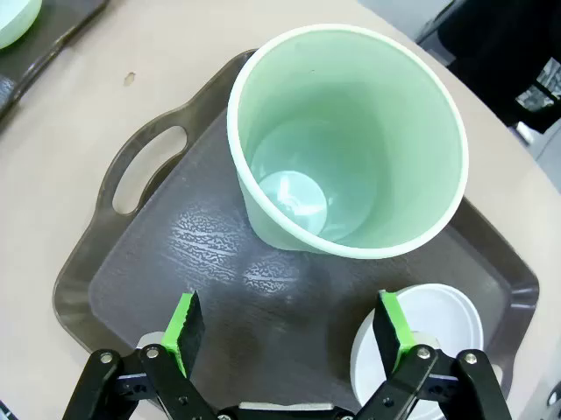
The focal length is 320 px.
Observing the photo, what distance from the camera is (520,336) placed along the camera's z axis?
9.85 inches

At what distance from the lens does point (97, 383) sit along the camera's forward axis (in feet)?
0.247

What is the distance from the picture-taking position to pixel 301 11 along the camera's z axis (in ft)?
0.969

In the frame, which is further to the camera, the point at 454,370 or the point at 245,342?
the point at 245,342

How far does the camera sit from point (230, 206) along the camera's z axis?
0.250 meters

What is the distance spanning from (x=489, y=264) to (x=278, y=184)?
229 millimetres

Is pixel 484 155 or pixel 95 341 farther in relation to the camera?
pixel 484 155

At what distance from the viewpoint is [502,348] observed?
0.256 metres

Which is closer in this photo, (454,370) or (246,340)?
(454,370)

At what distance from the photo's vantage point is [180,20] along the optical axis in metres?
0.275

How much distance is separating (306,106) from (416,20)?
1461 millimetres

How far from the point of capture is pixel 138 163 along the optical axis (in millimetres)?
249

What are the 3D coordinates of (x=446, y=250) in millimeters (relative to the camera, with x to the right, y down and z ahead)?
(151, 32, 269)

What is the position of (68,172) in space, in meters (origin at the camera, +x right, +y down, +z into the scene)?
(-0.194, -0.040, 0.239)

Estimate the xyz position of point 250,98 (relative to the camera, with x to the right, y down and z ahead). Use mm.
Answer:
(-13, -45, 115)

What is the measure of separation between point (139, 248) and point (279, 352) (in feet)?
0.456

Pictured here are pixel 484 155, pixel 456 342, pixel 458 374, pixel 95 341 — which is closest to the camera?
pixel 458 374

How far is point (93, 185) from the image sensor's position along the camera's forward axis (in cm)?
24.1

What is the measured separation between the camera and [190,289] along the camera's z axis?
237 millimetres

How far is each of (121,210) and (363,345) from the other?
21.6 centimetres

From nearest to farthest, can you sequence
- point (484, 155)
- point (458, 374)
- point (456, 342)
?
point (458, 374), point (456, 342), point (484, 155)

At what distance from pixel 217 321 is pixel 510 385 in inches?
11.54

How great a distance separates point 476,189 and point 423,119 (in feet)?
0.718
